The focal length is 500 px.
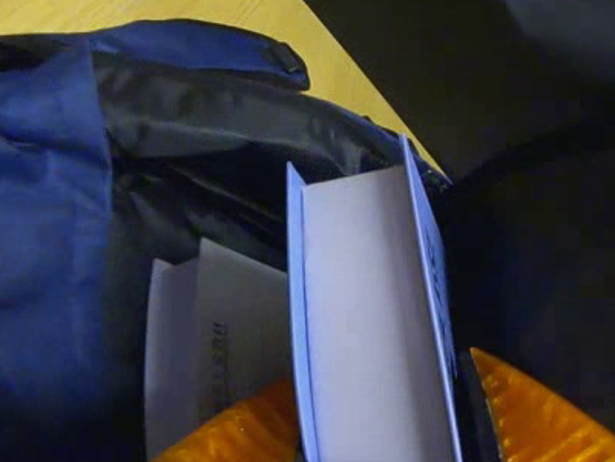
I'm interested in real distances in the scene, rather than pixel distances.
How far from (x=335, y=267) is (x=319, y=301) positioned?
1.2cm

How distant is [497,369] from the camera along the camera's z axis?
0.137m

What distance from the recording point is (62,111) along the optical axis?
0.162m

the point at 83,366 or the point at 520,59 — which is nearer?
the point at 83,366

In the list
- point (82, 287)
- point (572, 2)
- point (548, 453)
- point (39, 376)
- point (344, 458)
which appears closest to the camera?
point (548, 453)

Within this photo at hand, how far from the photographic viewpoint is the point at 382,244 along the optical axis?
5.47 inches

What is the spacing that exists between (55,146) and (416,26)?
0.383 meters

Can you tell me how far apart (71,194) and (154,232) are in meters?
0.045

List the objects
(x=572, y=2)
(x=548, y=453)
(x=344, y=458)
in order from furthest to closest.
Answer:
(x=572, y=2), (x=344, y=458), (x=548, y=453)

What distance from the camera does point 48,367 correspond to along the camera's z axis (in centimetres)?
16.4

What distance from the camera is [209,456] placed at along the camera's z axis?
0.106 meters

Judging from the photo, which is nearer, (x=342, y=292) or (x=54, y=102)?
(x=342, y=292)

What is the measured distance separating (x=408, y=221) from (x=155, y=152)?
11.4cm

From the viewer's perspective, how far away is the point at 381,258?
137 mm

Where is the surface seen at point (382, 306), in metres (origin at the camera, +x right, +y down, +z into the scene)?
(0.020, 0.024, 0.131)

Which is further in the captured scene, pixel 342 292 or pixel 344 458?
pixel 342 292

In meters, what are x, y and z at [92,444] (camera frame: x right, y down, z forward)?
(-0.089, 0.097, 0.163)

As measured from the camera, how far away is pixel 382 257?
0.137m

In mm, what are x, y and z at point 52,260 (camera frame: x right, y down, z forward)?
(-103, 16, 177)

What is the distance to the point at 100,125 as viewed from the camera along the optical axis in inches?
7.05

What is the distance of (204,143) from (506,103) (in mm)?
396

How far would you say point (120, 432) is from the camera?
0.573ft

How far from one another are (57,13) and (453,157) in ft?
1.571
